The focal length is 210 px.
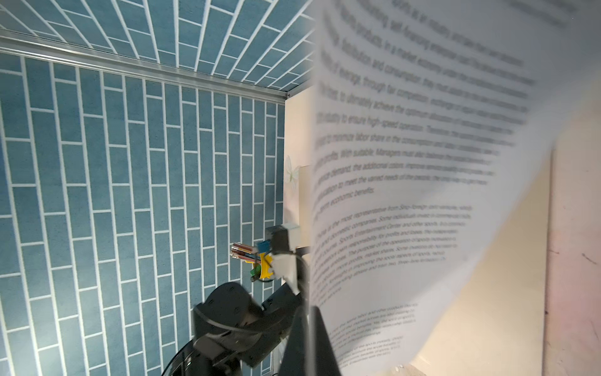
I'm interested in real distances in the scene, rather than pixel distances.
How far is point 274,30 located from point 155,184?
0.490 meters

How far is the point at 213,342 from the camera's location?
21.9 centimetres

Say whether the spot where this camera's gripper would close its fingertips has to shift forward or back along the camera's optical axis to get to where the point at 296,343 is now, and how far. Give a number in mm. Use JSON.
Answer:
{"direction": "back", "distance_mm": 23}

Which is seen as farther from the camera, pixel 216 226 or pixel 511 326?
pixel 216 226

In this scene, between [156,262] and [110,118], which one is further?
[156,262]

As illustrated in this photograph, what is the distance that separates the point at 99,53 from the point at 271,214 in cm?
59.0

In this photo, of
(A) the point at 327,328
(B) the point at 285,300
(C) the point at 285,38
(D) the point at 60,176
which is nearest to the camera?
(A) the point at 327,328

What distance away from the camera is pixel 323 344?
0.071 m

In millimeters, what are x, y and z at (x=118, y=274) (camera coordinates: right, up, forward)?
(-511, -198, 573)

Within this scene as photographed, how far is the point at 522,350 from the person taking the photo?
0.712ft

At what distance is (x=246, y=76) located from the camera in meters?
0.598

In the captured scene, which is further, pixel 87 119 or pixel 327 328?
pixel 87 119

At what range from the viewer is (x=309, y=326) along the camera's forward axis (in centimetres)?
8.0

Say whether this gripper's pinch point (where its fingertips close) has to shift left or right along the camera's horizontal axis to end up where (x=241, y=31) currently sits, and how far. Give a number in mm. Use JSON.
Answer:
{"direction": "left", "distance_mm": 114}

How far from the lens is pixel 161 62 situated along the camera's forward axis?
20.81 inches

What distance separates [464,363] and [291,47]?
1.839ft

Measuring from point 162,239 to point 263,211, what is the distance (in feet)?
1.021

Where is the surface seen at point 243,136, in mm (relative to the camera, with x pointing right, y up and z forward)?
(-203, 184, 693)

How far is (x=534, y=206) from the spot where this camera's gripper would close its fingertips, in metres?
0.257

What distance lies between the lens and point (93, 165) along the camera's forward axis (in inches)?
20.48

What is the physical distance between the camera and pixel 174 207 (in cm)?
62.1

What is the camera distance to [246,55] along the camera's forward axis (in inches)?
18.52

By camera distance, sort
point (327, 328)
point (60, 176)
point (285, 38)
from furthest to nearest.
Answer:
point (60, 176) > point (285, 38) > point (327, 328)

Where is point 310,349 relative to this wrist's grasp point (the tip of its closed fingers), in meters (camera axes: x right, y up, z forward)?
(0.003, 0.004, -0.025)

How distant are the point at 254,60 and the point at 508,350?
2.064 feet

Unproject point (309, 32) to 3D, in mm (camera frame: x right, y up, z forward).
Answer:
(8, 274, 377)
